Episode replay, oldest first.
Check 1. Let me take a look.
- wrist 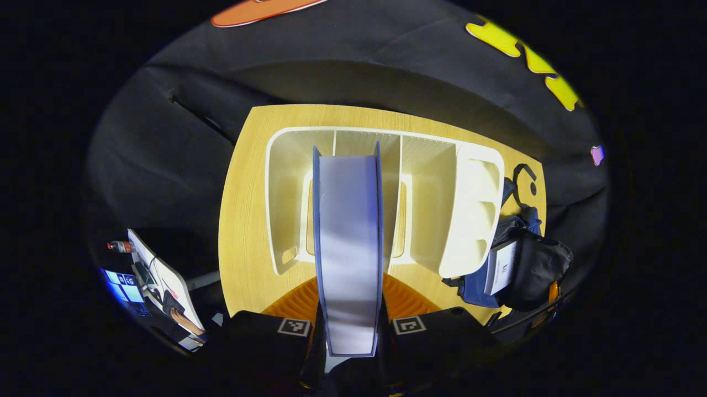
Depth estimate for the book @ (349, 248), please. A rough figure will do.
Approximately 4in.
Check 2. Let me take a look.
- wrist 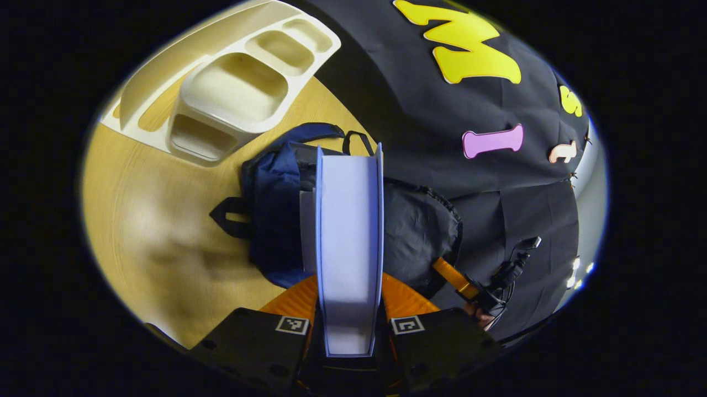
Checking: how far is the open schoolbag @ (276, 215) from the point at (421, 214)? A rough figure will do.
Just about 9in.
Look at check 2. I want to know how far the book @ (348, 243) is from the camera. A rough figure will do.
The camera is 4in from the book @ (348, 243).
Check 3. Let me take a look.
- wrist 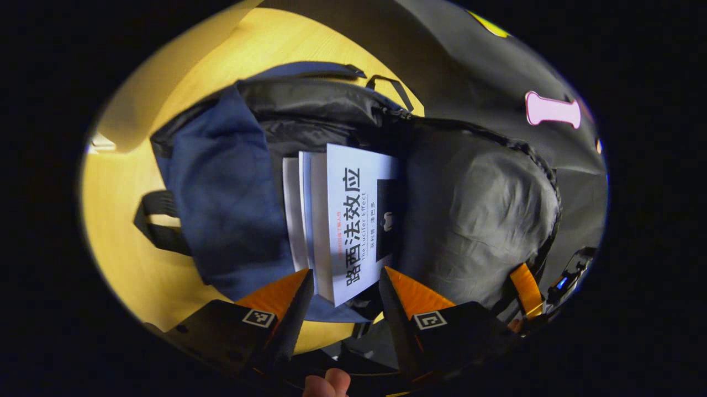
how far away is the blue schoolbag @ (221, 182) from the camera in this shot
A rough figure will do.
It's 5in away.
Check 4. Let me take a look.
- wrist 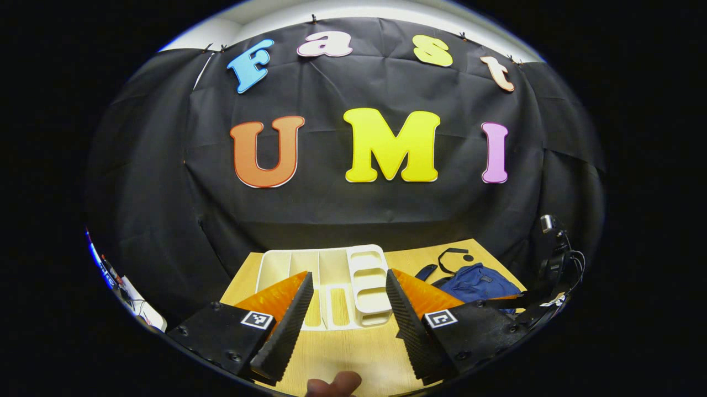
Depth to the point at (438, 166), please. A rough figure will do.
Approximately 23in.
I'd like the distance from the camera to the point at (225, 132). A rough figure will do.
About 19in from the camera.
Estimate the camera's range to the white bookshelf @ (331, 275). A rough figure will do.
The camera is 19in from the white bookshelf @ (331, 275).
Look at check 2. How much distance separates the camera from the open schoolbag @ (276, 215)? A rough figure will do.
Approximately 9in.
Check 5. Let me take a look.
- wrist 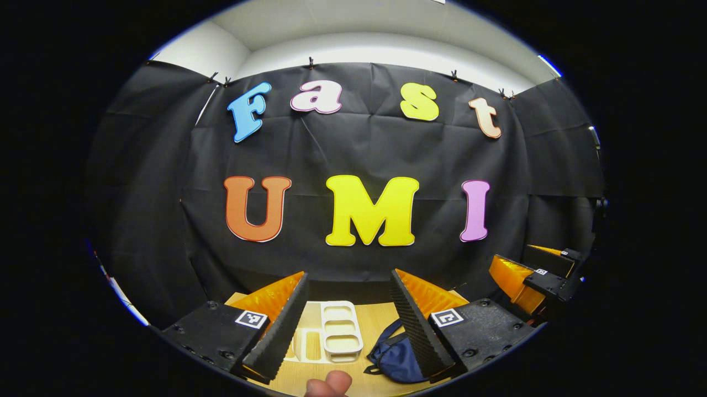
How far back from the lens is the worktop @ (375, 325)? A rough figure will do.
Maybe 20in.
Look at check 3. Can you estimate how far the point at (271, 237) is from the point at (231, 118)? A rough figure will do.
My estimate is 5in.
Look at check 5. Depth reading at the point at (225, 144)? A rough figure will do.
Roughly 23in from the viewpoint.
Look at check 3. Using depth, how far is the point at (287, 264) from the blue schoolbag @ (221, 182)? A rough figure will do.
Around 5in, point to point.
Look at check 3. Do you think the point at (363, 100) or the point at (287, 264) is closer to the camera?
I'd say the point at (363, 100).
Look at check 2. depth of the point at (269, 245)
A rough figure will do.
About 9in from the camera.
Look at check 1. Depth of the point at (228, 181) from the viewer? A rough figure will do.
Close to 13in.
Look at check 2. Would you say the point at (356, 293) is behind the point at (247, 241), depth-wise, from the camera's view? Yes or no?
No
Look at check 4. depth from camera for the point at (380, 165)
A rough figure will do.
22in, roughly.
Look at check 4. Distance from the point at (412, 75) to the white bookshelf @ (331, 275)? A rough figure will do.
Estimated: 33in.
